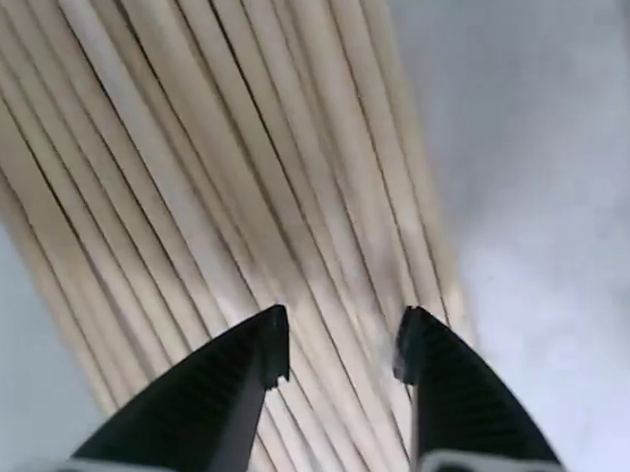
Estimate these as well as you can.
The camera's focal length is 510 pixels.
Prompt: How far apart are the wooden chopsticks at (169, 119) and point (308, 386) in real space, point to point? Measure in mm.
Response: 94

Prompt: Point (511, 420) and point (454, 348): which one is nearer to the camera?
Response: point (511, 420)

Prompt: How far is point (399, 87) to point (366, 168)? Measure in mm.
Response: 22

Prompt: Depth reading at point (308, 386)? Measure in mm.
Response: 168

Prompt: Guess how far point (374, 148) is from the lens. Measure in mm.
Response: 138

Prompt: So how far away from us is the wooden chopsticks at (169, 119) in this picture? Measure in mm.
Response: 131

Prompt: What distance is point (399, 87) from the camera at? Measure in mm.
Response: 132

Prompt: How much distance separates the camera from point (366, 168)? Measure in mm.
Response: 139

